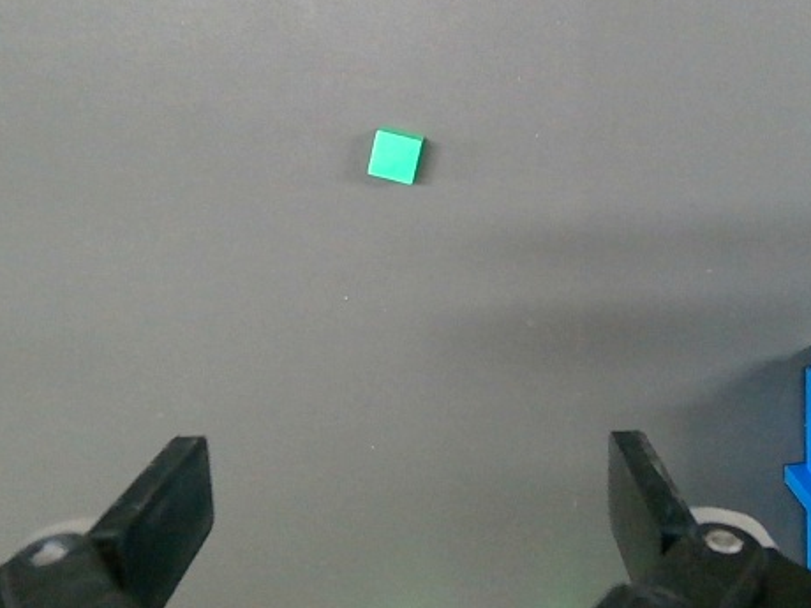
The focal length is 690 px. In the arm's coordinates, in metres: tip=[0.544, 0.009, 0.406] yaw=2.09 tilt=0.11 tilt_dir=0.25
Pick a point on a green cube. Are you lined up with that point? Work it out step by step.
Green cube: at (397, 150)
Going straight down, the gripper lands at: (457, 199)
Gap right in the image ≈ -0.044 m
Gap up in the image ≈ 0.044 m
Image right, in the arm's axes = (cos(yaw), sin(yaw)) = (cos(2.09), sin(2.09)) = (-0.496, 0.868)
Image up, in the arm's axes = (-sin(yaw), cos(yaw)) = (-0.868, -0.496)
Move = gap right · image right + gap up · image up = -0.044 · (-0.496, 0.868) + 0.044 · (-0.868, -0.496) = (-0.016, -0.060) m
New position = tip + move = (0.544, 0.009) + (-0.016, -0.060) = (0.528, -0.051) m
Distance to move = √((-0.016)² + (-0.060)²) = 0.062 m
Lined up (within 0.02 m)? 0.062 ≥ 0.02, so no
